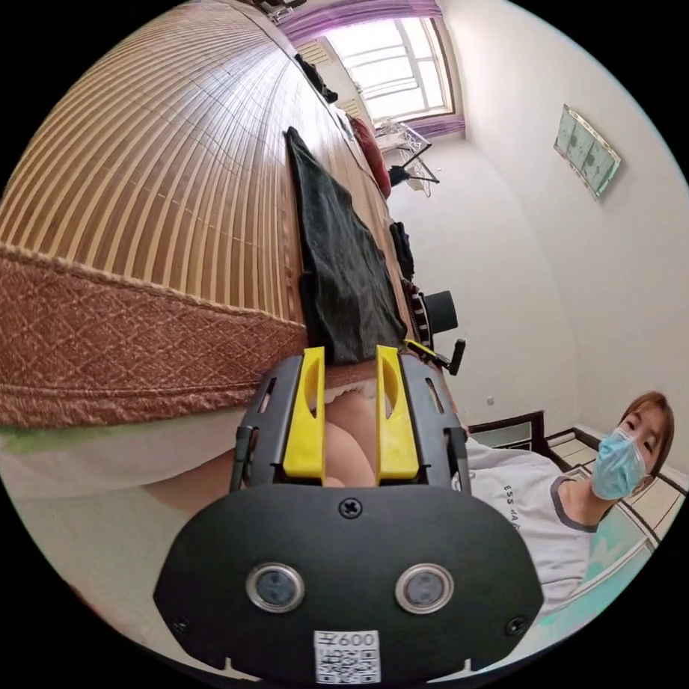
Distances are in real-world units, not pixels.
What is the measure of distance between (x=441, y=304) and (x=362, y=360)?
2.937m

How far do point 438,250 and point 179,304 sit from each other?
13.869ft

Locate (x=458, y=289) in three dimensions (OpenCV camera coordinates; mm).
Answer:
(2019, -993, 3354)

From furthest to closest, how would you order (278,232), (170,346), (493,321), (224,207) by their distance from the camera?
(493,321)
(278,232)
(224,207)
(170,346)

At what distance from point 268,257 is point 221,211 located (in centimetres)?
8.5

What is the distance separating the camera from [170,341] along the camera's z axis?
0.405 ft

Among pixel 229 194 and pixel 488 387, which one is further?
pixel 488 387

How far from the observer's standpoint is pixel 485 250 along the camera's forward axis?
308.9 cm

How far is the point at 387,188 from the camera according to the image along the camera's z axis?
81.31 inches

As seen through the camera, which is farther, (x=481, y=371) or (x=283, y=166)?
(x=481, y=371)

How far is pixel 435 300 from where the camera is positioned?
301.3 cm

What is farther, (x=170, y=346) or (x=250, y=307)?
(x=250, y=307)

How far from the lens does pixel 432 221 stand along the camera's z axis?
3528 mm

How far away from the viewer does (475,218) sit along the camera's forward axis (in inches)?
124.09

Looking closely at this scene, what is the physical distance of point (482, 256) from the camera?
312.7cm

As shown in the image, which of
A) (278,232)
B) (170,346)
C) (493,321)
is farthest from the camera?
(493,321)

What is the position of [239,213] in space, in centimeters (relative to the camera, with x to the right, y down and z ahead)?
(-12.9, -16.0, 21.1)

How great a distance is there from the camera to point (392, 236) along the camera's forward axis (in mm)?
1433

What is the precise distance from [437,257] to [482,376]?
7.578 feet

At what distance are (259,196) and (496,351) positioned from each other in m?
3.958

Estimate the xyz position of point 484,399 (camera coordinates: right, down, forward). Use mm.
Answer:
(2471, 971, 3153)

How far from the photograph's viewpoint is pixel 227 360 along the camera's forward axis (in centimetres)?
17.3

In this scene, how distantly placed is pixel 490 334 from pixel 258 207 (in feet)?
12.817
